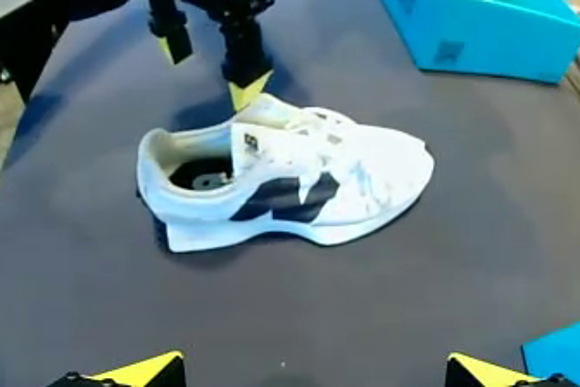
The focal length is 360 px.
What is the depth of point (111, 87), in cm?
45.6
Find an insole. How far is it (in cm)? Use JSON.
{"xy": [201, 175], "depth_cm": 34.0}
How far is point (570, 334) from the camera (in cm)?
25.5
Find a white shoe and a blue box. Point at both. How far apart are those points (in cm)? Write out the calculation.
White shoe: pixel (323, 178), depth ~ 31.7 cm
Blue box: pixel (520, 31), depth ~ 42.9 cm
Difference in the image plane ~ 39.5 cm
Depth difference = 42.9 - 31.7 = 11.2 cm
Distance = sqrt(difference in the image plane**2 + depth difference**2) = sqrt(39.5**2 + 11.2**2) = 41.1 cm
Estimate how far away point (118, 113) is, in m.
0.432
